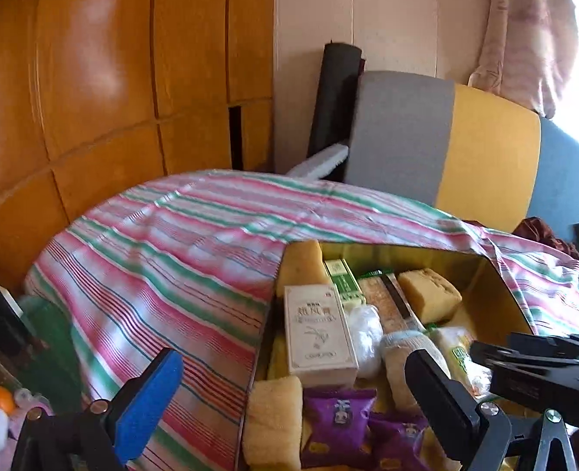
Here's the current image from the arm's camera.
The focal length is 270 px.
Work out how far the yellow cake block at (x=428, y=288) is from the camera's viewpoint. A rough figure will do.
Its depth is about 26 cm.
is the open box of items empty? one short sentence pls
No, it has several items in it.
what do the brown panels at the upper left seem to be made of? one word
Wood
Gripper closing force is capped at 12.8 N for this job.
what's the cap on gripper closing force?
12.8 N
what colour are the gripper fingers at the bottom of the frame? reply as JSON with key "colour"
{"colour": "blue"}
